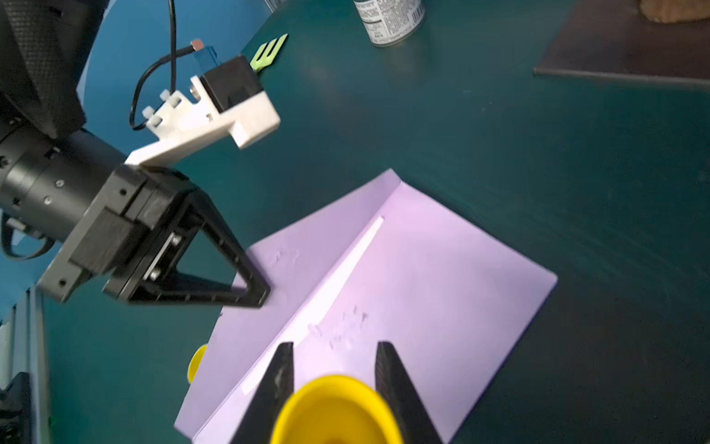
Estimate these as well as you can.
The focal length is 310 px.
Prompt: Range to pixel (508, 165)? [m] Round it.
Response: Approximately 0.23m.

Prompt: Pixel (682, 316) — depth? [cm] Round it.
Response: About 16cm.

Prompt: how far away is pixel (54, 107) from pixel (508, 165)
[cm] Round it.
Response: approx 28cm

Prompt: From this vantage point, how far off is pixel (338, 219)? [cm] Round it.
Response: 23cm or so.

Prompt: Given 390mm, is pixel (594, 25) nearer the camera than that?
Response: yes

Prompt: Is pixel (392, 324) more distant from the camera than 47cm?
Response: no

